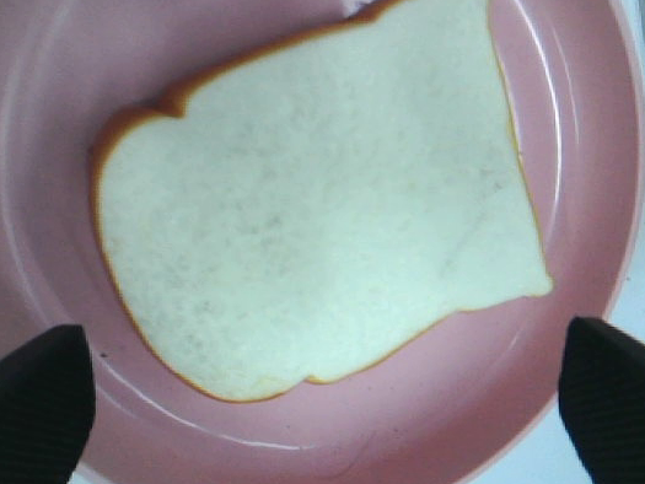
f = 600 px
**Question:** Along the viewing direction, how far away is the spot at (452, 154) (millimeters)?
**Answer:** About 181 mm from the camera.

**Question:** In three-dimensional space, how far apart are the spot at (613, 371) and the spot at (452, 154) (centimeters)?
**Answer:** Around 9.2 cm, point to point.

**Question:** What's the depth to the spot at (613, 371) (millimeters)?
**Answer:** It's about 104 mm away.

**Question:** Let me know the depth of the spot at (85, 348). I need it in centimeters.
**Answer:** Approximately 11.9 cm.

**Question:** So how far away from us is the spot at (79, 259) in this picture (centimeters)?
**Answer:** That's 17.6 cm.

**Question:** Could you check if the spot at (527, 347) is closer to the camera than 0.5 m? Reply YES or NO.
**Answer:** YES.

